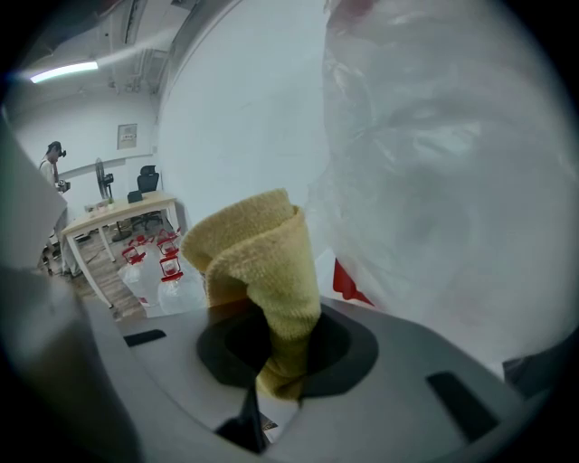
- closest between the folded yellow cloth at x=263, y=272 and the spot at pixel x=251, y=169: the folded yellow cloth at x=263, y=272
- the spot at pixel x=304, y=159 range from camera: 29.3cm
- measured depth of the spot at pixel x=290, y=286: 6.5cm
- the spot at pixel x=280, y=166 depth value: 33.6cm
